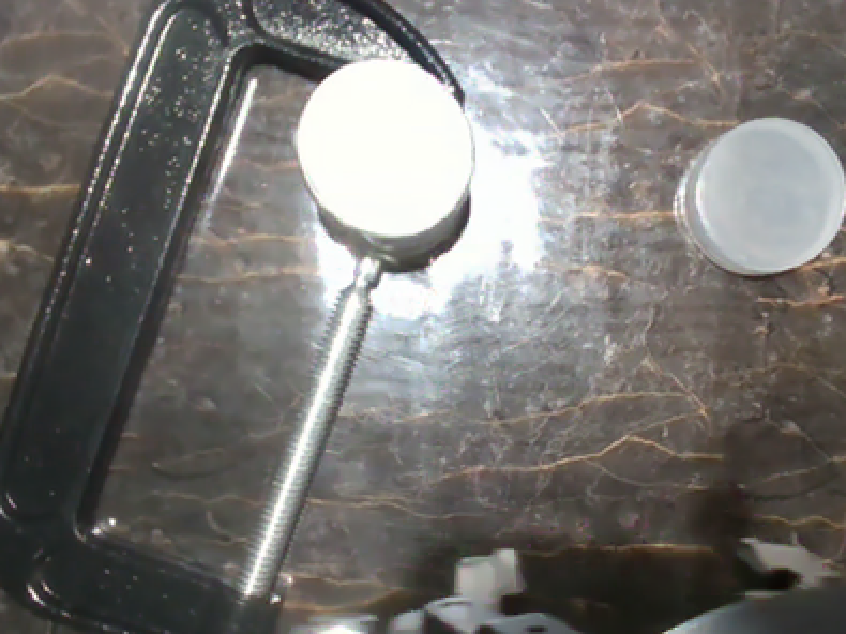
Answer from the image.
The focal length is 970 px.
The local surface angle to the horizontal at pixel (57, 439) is 1 deg.
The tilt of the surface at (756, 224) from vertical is 87 deg.
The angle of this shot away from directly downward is 3 deg.
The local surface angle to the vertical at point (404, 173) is 82 deg.
